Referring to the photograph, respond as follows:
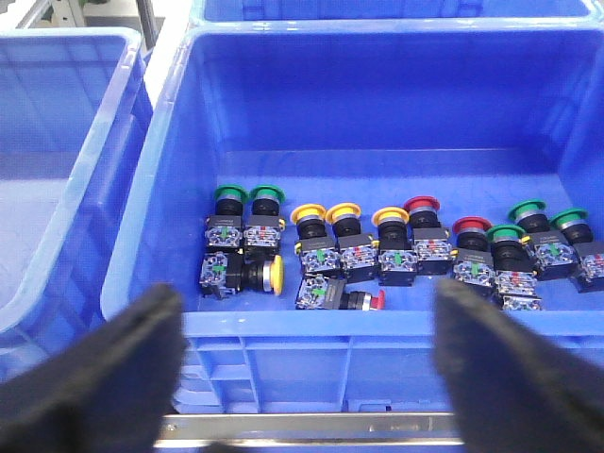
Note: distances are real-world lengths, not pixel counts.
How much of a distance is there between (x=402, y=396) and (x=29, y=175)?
1.564 ft

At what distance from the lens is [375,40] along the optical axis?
1.503 ft

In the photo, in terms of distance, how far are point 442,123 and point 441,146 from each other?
38 millimetres

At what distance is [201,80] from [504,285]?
1.148ft

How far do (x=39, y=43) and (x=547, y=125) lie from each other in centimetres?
55.2

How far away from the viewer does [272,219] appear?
0.466m

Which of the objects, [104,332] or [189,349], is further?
[189,349]

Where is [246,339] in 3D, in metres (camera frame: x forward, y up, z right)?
(0.272, -0.079, -0.033)

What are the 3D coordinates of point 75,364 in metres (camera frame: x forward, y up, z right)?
(0.071, -0.024, -0.034)

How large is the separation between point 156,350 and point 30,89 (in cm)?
51.0

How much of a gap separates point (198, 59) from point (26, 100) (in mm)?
207

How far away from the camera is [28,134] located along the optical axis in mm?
544

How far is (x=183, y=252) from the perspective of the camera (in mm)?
392

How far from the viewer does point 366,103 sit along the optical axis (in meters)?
0.516

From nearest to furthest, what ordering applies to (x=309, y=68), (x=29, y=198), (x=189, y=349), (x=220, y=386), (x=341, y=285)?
(x=189, y=349), (x=220, y=386), (x=341, y=285), (x=309, y=68), (x=29, y=198)

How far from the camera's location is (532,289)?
41.6 centimetres

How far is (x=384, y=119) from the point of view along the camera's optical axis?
1.751 ft

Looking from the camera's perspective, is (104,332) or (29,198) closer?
(104,332)

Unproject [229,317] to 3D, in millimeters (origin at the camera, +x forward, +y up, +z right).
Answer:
(260, -63, -41)

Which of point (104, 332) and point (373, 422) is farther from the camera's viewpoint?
point (373, 422)

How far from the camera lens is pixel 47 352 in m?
0.296

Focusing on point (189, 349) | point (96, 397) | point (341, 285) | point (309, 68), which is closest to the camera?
point (96, 397)

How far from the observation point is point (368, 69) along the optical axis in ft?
1.585
